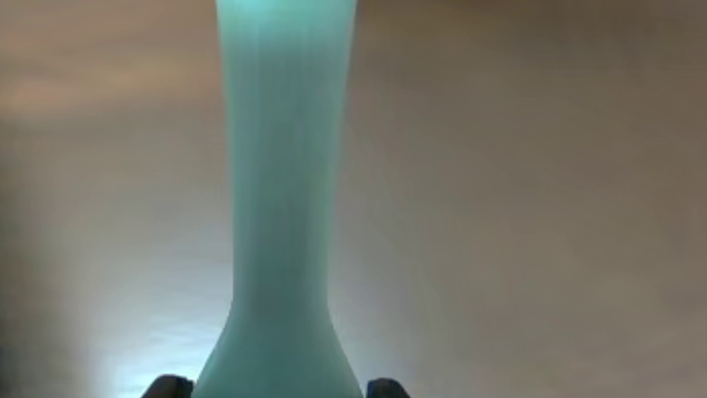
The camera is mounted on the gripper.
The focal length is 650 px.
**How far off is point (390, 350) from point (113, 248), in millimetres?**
My estimate is 115mm.

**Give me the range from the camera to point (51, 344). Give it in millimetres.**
251mm from the camera.

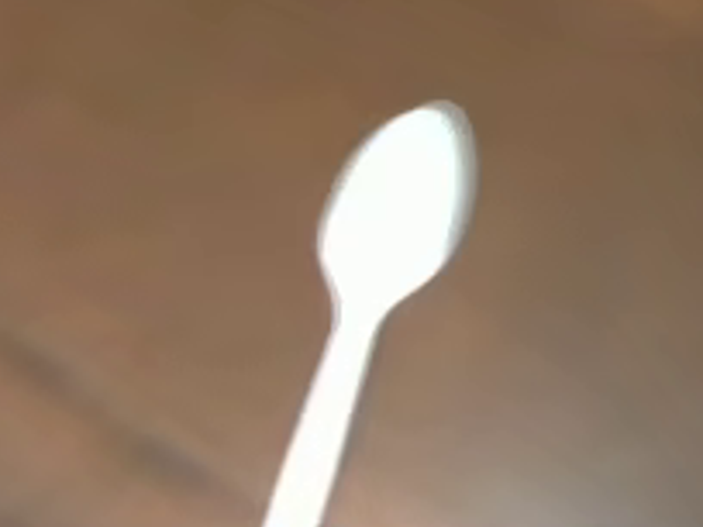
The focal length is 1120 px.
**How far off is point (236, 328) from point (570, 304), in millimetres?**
My estimate is 107mm.

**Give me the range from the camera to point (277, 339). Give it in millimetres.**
368mm from the camera.

